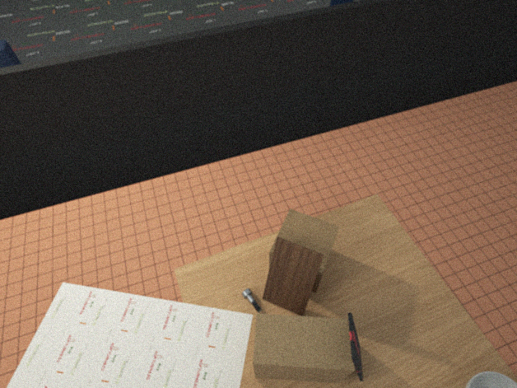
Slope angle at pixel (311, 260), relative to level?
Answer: Around 64°.
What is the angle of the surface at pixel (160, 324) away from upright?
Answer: Around 90°.
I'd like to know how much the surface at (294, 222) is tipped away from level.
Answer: Around 0°.
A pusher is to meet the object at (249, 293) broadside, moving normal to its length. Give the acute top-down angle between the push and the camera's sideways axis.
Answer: Around 35°.
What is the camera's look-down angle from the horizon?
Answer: Around 54°.
